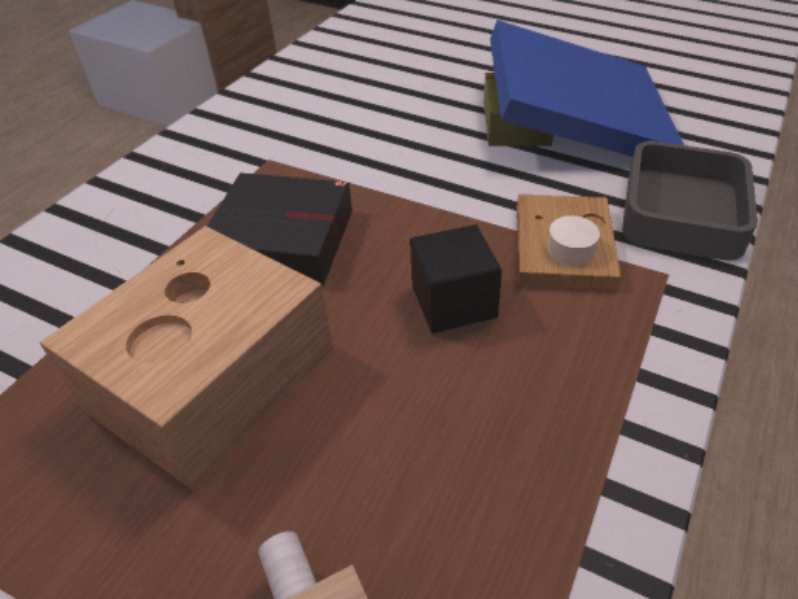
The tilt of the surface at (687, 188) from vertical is 90°.
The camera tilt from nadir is 44°.
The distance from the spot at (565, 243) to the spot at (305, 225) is 0.195 m.
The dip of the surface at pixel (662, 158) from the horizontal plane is 90°.
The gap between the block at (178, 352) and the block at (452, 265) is 0.068 m.
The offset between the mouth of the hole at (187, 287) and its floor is 0.015 m.
